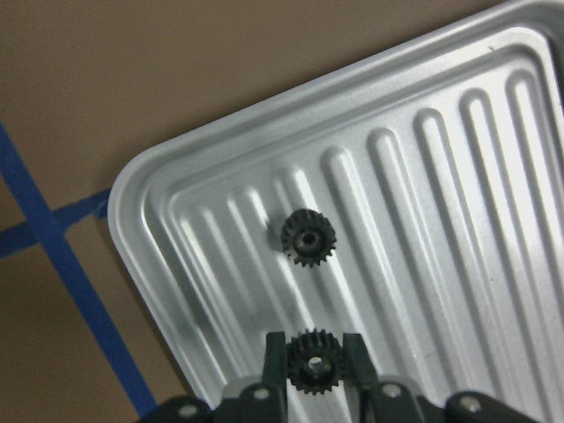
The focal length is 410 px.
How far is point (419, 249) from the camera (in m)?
0.175
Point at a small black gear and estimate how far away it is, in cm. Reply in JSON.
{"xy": [308, 238], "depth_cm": 16.3}
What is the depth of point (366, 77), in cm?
15.6
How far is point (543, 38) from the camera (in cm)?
16.0
